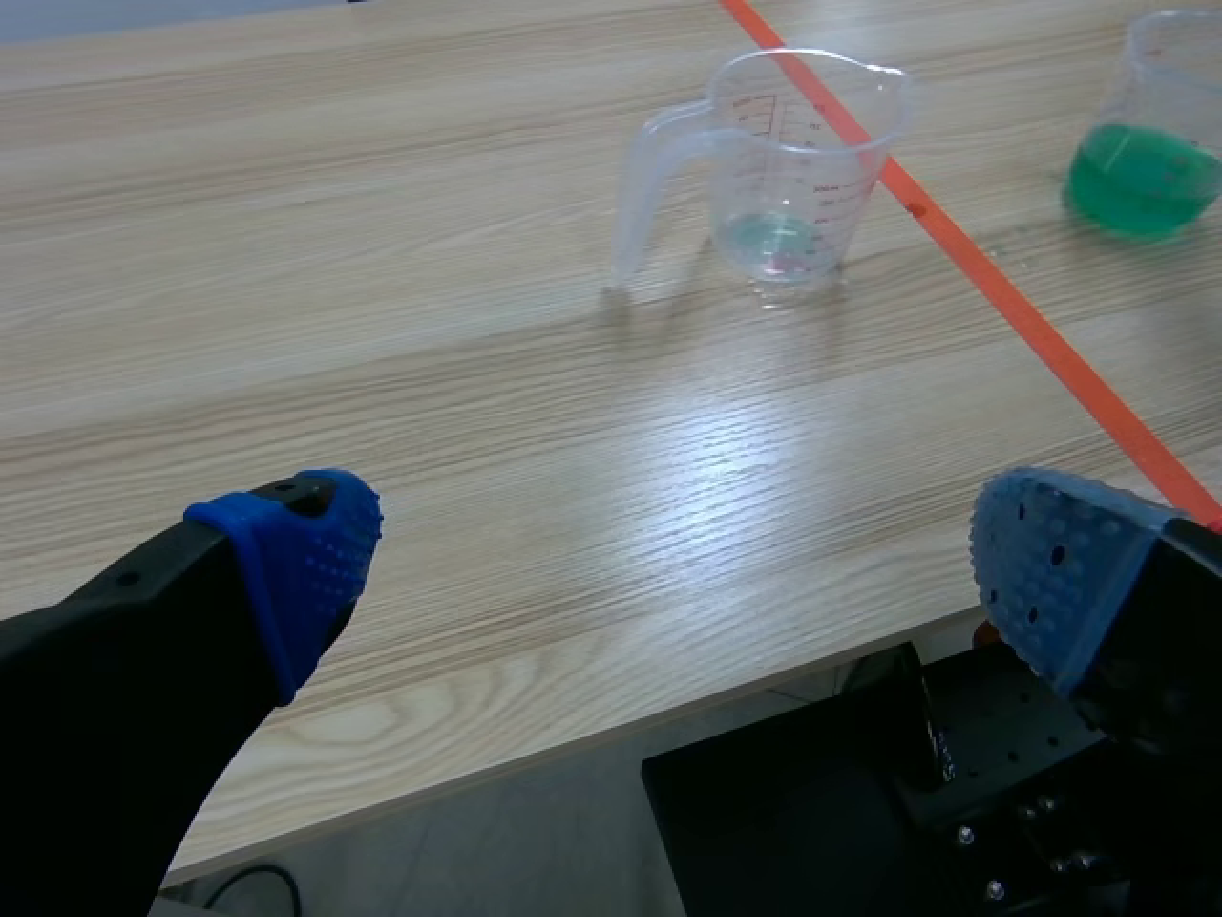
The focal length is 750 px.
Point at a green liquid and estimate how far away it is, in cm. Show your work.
Pixel: (1138, 180)
Edge pixels: (1127, 234), (1161, 133)
Apparent size = √((1161 - 1127)² + (234 - 133)²) = 107 px
Actual size ≈ 5.5 cm
Distance = focal length · actual size / apparent size = 750 · 5.5 / 107 = 38.6 cm
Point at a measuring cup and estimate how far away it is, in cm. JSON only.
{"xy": [799, 153], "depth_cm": 32.1}
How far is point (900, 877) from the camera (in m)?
0.431
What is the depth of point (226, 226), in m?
0.417
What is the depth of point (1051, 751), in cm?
46.1
